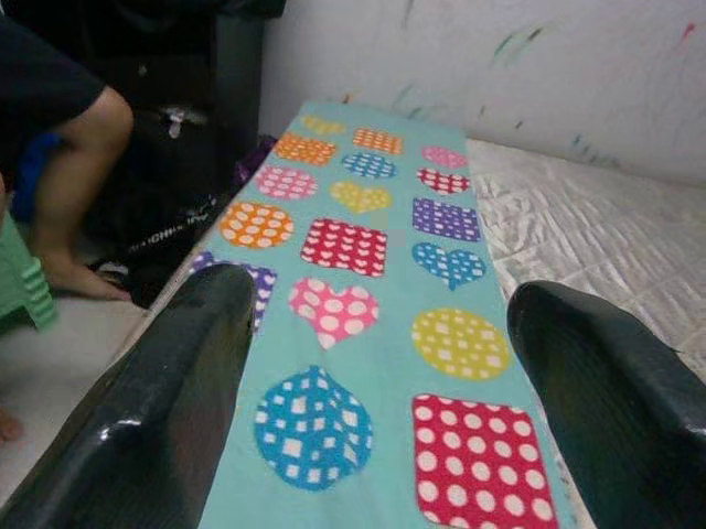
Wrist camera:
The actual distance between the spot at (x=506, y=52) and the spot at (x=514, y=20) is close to 0.08 metres.
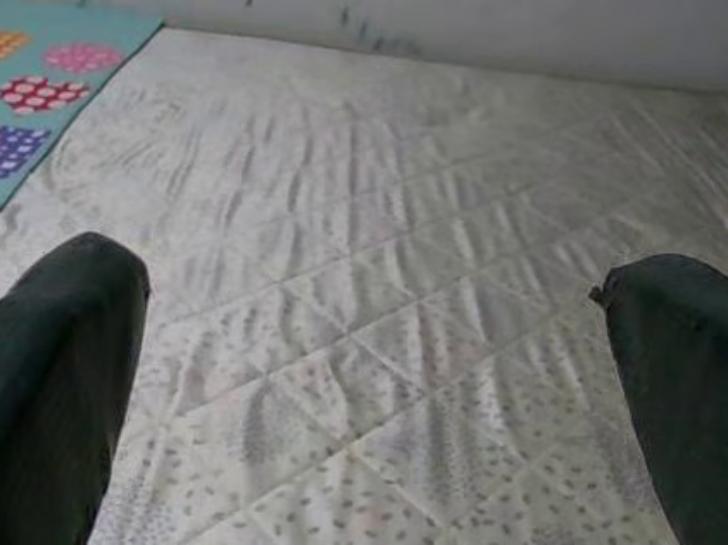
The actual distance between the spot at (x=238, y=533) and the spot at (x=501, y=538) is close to 0.18 metres.
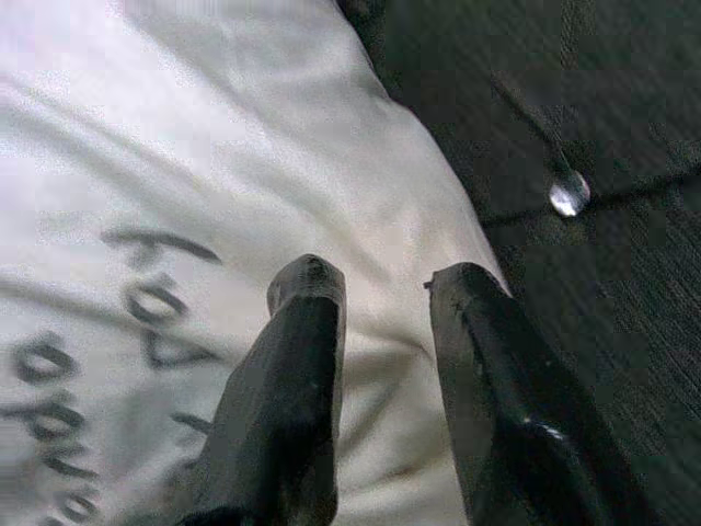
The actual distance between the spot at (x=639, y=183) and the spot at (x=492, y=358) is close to 0.16 metres.
